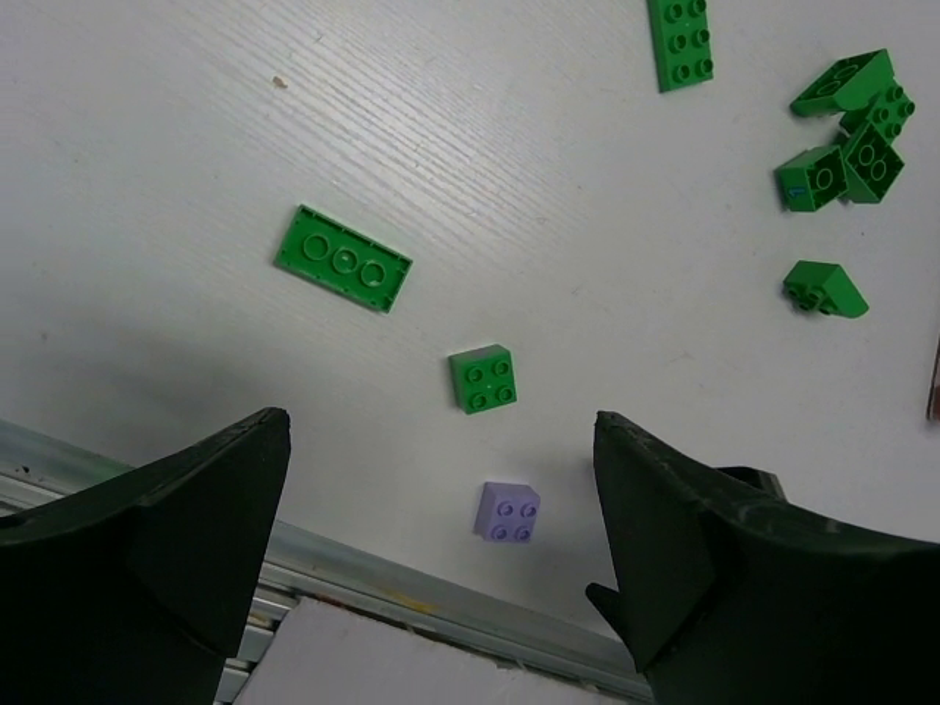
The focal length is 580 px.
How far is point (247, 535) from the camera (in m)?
0.122
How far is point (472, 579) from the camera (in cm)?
38.0
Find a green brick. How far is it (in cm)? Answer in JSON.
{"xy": [320, 250], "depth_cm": 29.5}
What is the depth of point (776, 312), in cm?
41.1
